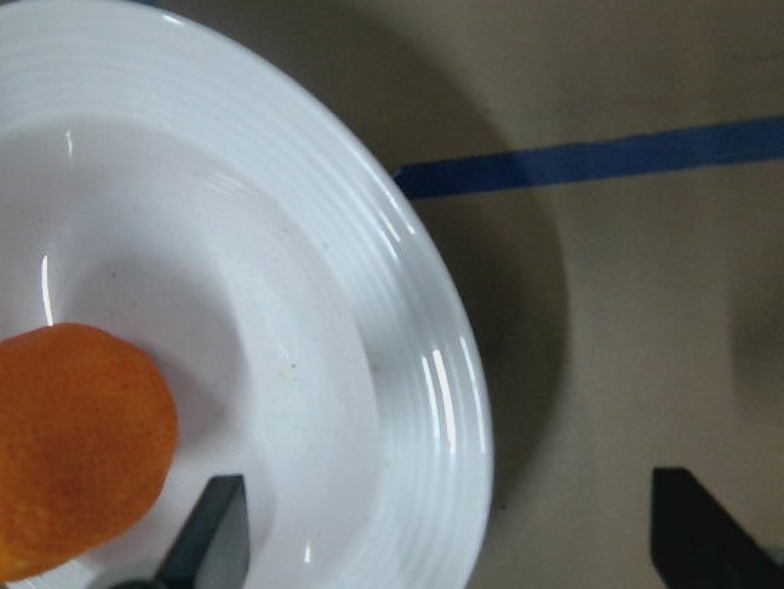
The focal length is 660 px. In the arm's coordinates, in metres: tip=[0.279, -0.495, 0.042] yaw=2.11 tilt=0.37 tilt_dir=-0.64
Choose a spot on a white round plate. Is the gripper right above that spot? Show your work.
White round plate: at (143, 185)
Where the gripper would land: (454, 472)
Error right in the image: about -0.097 m
Error up in the image: about 0.067 m
Image right, in the arm's axes = (cos(yaw), sin(yaw)) = (cos(2.11), sin(2.11)) = (-0.513, 0.858)
Image up, in the arm's axes = (-sin(yaw), cos(yaw)) = (-0.858, -0.513)
Move = error right * image right + error up * image up = -0.097 * (-0.513, 0.858) + 0.067 * (-0.858, -0.513) = (-0.008, -0.118) m
Target = tip + move = (0.279, -0.495) + (-0.008, -0.118) = (0.271, -0.613) m
Distance to move = sqrt((-0.008)^2 + (-0.118)^2) = 0.118 m
Lined up (within 0.02 m)? 0.118 >= 0.02, so no
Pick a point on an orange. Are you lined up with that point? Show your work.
Orange: at (57, 416)
Where the gripper would land: (454, 472)
Error right in the image: about -0.107 m
Error up in the image: about 0.008 m
Image right, in the arm's axes = (cos(yaw), sin(yaw)) = (cos(2.11), sin(2.11)) = (-0.513, 0.858)
Image up, in the arm's axes = (-sin(yaw), cos(yaw)) = (-0.858, -0.513)
Move = error right * image right + error up * image up = -0.107 * (-0.513, 0.858) + 0.008 * (-0.858, -0.513) = (0.048, -0.096) m
Target = tip + move = (0.279, -0.495) + (0.048, -0.096) = (0.327, -0.591) m
Distance to move = sqrt(0.048^2 + (-0.096)^2) = 0.107 m
Lined up (within 0.02 m)? 0.107 >= 0.02, so no
